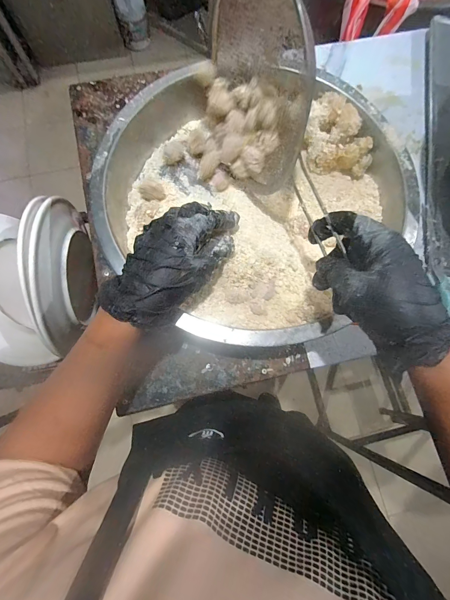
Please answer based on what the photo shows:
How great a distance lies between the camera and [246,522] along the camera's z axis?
0.194 m

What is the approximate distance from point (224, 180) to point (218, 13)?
17.7cm

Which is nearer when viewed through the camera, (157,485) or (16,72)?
(157,485)

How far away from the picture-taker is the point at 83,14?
156.1cm

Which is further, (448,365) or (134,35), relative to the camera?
(134,35)

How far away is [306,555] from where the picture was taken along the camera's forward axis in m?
0.184

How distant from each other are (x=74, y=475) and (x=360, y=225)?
13.18 inches

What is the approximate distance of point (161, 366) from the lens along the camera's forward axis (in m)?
0.368

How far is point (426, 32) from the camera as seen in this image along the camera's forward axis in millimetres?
514

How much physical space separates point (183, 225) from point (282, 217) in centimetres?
18.5

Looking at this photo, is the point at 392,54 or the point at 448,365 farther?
the point at 392,54

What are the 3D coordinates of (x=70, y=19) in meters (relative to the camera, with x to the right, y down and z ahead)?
(-0.825, -1.501, 1.561)

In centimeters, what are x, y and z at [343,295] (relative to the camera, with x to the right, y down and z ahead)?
(9.0, -0.3, 22.1)

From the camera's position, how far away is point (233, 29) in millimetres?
339

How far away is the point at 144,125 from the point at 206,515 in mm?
435

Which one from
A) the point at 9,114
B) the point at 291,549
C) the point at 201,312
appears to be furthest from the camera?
the point at 9,114

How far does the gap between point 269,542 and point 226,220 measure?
272mm

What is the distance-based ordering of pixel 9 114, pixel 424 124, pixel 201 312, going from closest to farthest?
pixel 201 312 → pixel 424 124 → pixel 9 114

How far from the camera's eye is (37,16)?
1.520m

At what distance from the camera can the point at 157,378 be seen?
364mm

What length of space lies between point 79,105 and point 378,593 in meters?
0.642

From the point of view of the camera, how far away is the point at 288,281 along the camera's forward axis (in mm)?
340

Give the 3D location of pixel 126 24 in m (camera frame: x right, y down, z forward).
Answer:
(-0.535, -1.499, 1.589)
